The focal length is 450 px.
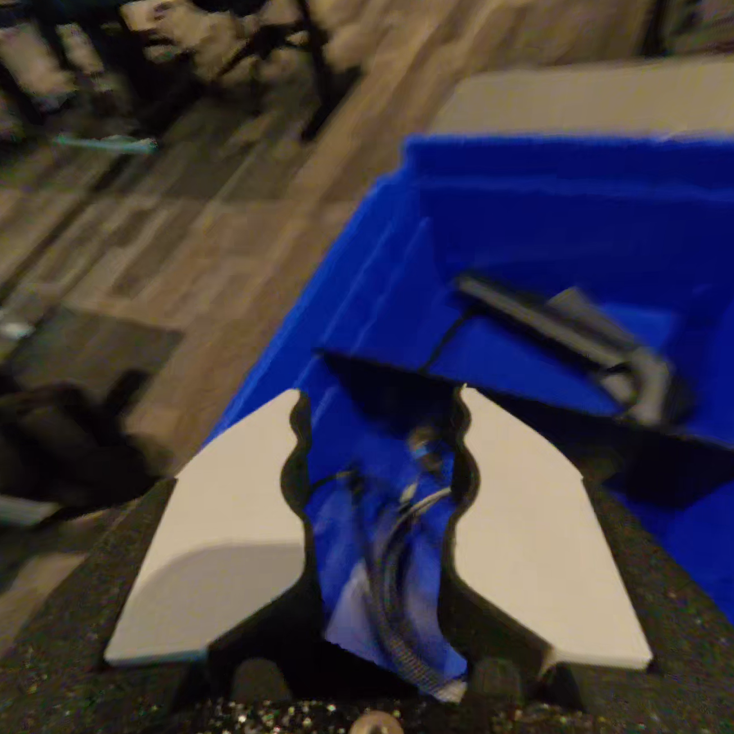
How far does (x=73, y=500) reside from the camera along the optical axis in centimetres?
121.2

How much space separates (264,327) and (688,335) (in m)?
1.422

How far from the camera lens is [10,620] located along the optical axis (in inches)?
46.64

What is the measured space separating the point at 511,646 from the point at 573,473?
4.4cm

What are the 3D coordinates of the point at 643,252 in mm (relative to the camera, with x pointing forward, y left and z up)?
(269, -160, 63)

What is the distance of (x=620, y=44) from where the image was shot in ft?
6.416

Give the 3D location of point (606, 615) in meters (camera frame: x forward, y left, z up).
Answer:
(0.062, -0.036, -0.037)

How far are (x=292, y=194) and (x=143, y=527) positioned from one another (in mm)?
2066

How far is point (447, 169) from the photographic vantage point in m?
0.293

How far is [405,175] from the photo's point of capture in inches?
11.52

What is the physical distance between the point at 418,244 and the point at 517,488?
9.95 inches

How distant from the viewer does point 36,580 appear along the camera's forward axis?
1239mm

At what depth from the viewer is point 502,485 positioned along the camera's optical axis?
90 mm

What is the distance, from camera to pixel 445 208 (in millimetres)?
311

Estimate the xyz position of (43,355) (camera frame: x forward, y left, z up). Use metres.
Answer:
(1.846, 1.261, 0.024)

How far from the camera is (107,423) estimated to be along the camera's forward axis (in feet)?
3.968
